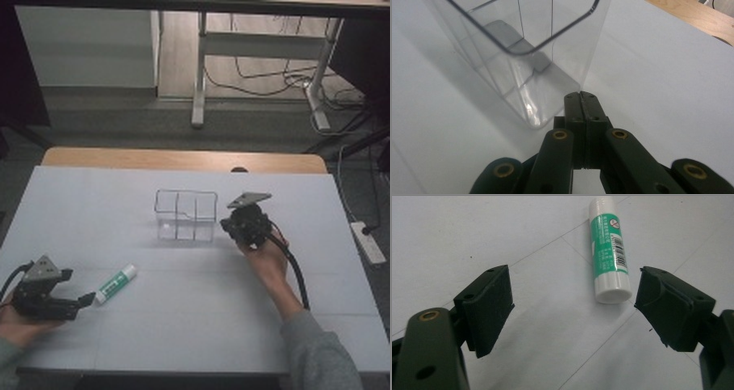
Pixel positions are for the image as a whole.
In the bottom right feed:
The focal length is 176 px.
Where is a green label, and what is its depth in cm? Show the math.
Position in the image: (609, 249)
Endpoints: (592, 246), (622, 242)
Apparent span = sqrt((622 - 592)^2 + (246 - 242)^2) = 30 px
Real span: about 2.2 cm
Depth = focal length * real span / apparent span = 176 * 2.2 / 30 = 12.9 cm
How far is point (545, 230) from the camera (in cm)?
16.4
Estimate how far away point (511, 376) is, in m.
0.108
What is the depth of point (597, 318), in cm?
13.0
